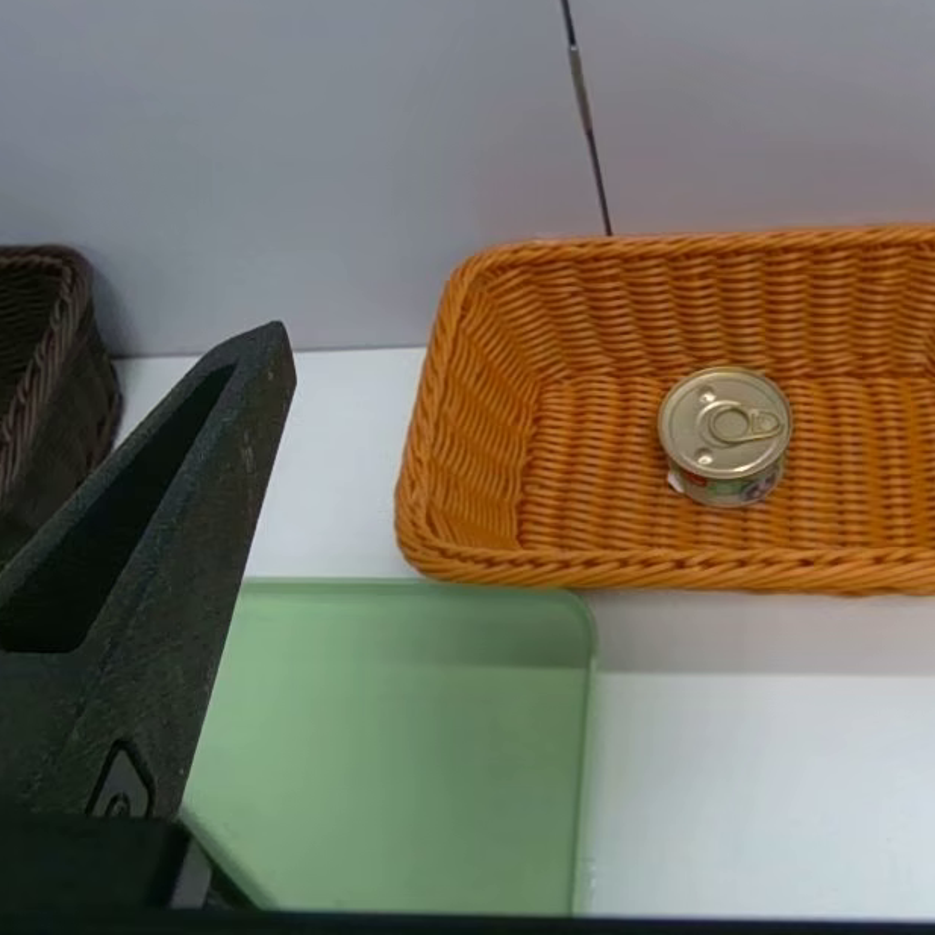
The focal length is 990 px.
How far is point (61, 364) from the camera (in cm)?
52.4
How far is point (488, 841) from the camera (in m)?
0.435
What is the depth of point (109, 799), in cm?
7.3
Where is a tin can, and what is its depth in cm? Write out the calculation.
Location: (723, 414)
Opposite edges: (725, 367), (725, 505)
Apparent span = 505 - 367 = 138 px
True span ≈ 7.2 cm
Distance = focal length × true span / apparent span = 990 × 7.2 / 138 = 51.7 cm
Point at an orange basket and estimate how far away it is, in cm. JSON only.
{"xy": [891, 318], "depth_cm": 52.0}
